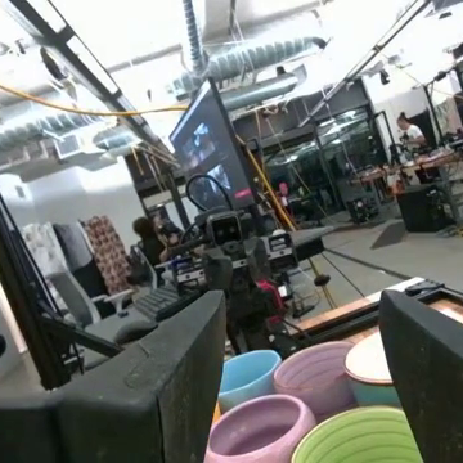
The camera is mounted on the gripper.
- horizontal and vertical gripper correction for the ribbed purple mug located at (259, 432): 1.9 cm to the left / 21.8 cm down.
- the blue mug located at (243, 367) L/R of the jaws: Left.
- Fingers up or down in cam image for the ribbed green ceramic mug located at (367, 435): Down.
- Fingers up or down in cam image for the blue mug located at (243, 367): Down.
